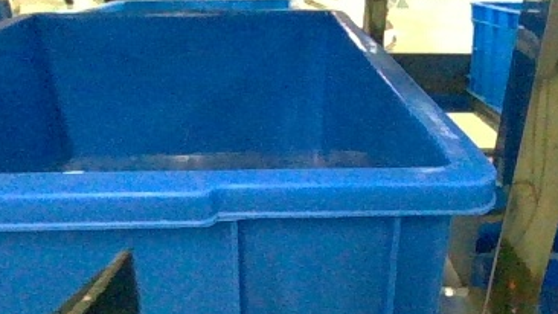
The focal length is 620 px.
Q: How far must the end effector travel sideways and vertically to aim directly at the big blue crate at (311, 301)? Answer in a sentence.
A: The sideways and vertical offset from the gripper's axis to the big blue crate at (311, 301) is 0.2 centimeters to the left and 12.0 centimeters down.
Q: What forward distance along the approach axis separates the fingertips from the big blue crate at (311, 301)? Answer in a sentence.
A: The remaining forward travel before the fingers are even with the big blue crate at (311, 301) is 11.9 centimeters.
